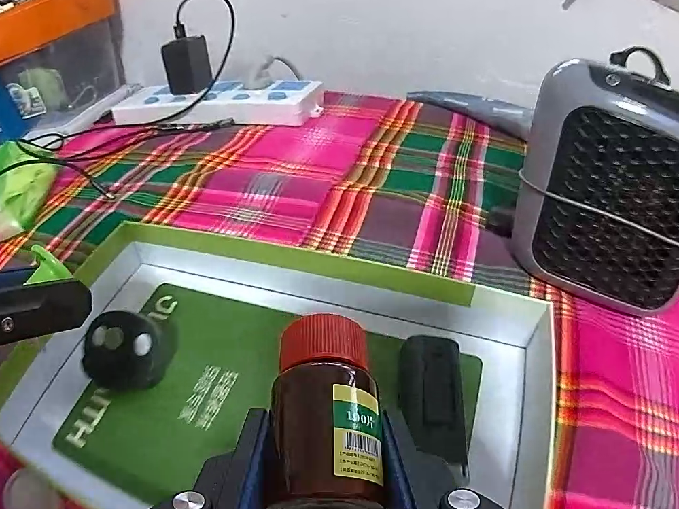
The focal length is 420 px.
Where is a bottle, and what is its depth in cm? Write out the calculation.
Position in the image: (324, 401)
Edge pixels: (273, 420), (379, 416)
Span in pixels = √((379 − 273)² + (420 − 416)²) = 106 px
True span ≈ 2.7 cm
Depth = focal length × true span / span in pixels = 420 × 2.7 / 106 = 10.7 cm
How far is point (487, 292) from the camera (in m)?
0.18
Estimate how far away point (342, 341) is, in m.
0.12
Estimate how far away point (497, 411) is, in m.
0.17
